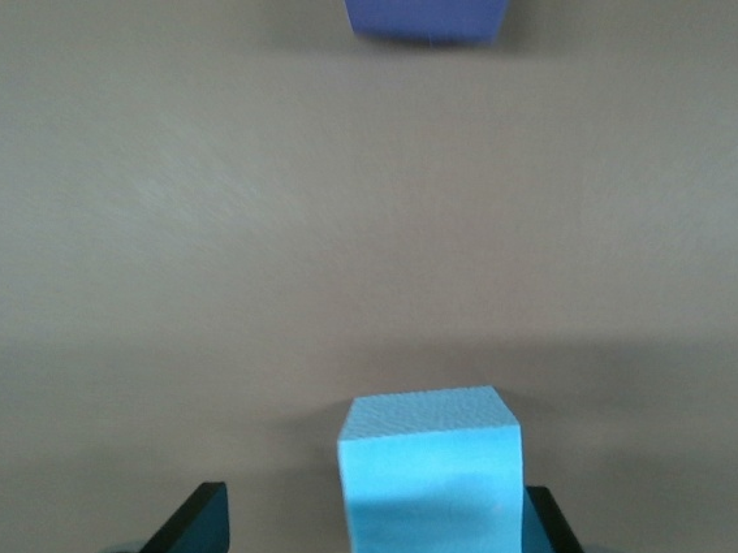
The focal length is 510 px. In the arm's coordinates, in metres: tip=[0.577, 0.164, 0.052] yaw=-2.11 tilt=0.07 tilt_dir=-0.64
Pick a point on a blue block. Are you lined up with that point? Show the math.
Blue block: at (428, 20)
Spot straight below the gripper: (380, 497)
Offset right in the image ~ 0.019 m
Offset up in the image ~ 0.167 m
Image right, in the arm's axes = (cos(yaw), sin(yaw)) = (cos(-2.11), sin(-2.11)) = (-0.513, -0.858)
Image up, in the arm's axes = (-sin(yaw), cos(yaw)) = (0.858, -0.513)
Move = offset right * image right + offset up * image up = 0.019 * (-0.513, -0.858) + 0.167 * (0.858, -0.513) = (0.134, -0.102) m
Goal = tip + move = (0.577, 0.164) + (0.134, -0.102) = (0.711, 0.062) m
Length of the move = sqrt(0.134**2 + (-0.102)**2) = 0.168 m
Lined up (within 0.02 m)? 0.168 >= 0.02, so no
